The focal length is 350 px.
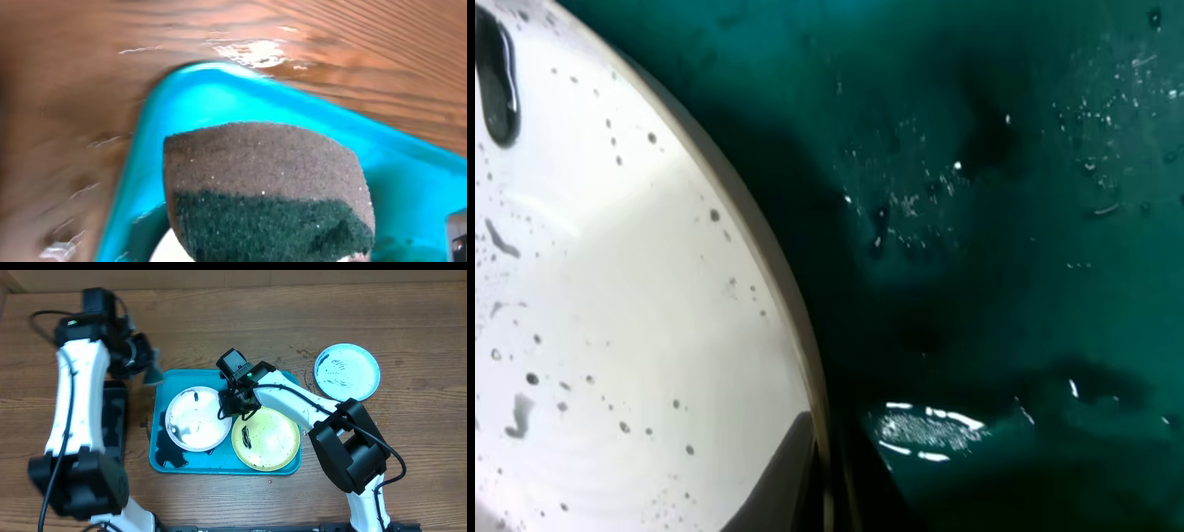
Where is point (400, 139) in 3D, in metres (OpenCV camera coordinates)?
(0.145, 0.007, 0.298)

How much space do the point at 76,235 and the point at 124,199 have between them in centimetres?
4.5

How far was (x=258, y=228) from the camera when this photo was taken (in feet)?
0.230

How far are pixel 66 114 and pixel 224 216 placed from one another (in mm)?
203

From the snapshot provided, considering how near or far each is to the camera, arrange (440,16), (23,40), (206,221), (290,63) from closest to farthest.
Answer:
(206,221) → (23,40) → (290,63) → (440,16)

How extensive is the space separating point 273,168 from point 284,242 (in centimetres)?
1.6

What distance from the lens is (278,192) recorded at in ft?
0.236

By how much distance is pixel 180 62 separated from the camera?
9.89 inches

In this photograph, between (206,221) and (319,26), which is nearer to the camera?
(206,221)

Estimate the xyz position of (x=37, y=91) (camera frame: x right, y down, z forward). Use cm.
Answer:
(-12.8, -2.6, 23.1)

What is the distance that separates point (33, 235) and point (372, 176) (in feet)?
0.917

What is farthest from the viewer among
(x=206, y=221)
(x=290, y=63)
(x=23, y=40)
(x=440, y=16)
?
(x=440, y=16)

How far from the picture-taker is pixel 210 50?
255 millimetres

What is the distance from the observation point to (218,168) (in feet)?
0.246

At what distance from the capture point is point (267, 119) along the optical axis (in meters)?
0.274

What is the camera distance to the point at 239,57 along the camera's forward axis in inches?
10.30

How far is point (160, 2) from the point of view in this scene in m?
0.241

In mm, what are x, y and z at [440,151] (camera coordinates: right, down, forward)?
(188, 19, 309)

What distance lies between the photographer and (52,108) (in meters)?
0.235

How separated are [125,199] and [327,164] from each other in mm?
206

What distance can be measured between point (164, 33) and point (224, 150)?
0.187 m

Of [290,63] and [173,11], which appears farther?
[290,63]

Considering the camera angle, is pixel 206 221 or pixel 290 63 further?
pixel 290 63
